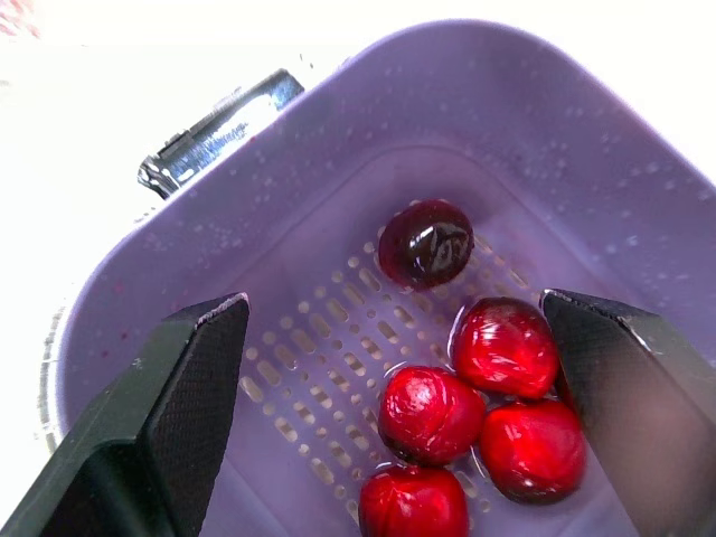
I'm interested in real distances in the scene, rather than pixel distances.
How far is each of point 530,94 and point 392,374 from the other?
99mm

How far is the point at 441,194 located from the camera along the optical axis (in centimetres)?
16.6

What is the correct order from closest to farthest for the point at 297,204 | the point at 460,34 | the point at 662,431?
the point at 662,431, the point at 460,34, the point at 297,204

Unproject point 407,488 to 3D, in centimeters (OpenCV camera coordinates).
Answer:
(1.5, 6.8, 13.4)

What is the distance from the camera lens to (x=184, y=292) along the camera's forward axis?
12.9 centimetres

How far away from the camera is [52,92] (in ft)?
0.582

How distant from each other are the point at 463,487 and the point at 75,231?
16.8cm

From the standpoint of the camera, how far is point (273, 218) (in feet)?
0.474

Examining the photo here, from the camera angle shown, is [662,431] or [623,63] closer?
[662,431]

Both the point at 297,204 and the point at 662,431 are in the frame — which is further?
the point at 297,204

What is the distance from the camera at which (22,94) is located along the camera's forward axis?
177 mm

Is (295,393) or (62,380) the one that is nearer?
(62,380)

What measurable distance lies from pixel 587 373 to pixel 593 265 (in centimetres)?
8.9

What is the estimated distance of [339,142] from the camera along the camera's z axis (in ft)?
0.435

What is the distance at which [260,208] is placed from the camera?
0.130 meters

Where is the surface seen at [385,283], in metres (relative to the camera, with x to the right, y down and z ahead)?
(0.010, 0.006, 0.162)

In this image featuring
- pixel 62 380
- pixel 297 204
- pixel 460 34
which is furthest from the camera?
pixel 297 204

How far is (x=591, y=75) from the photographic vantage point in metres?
0.106

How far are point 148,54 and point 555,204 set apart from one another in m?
0.172

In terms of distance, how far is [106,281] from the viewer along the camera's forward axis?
9.5cm

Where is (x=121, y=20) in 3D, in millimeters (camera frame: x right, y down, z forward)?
(-99, -103, 182)

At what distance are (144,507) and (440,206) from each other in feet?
0.395
